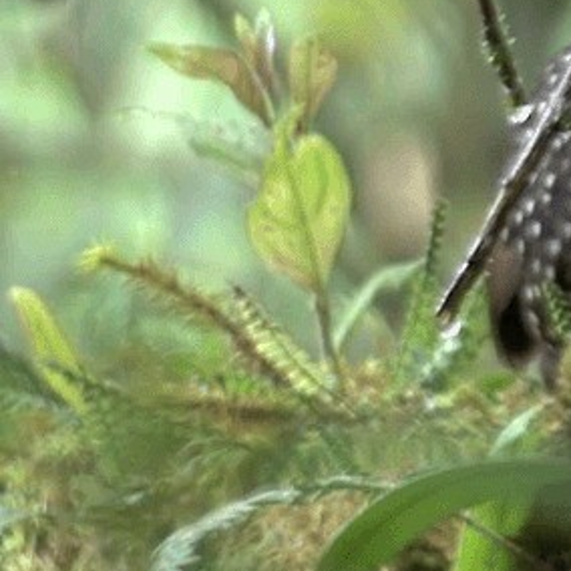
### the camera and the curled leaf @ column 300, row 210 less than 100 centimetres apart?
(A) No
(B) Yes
(A)

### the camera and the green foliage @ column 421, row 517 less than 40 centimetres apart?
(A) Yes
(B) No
(B)

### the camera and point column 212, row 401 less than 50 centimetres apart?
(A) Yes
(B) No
(B)

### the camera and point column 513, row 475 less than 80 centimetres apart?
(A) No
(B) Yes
(A)

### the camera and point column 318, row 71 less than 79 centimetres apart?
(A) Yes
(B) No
(B)

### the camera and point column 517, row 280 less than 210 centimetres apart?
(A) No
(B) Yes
(B)

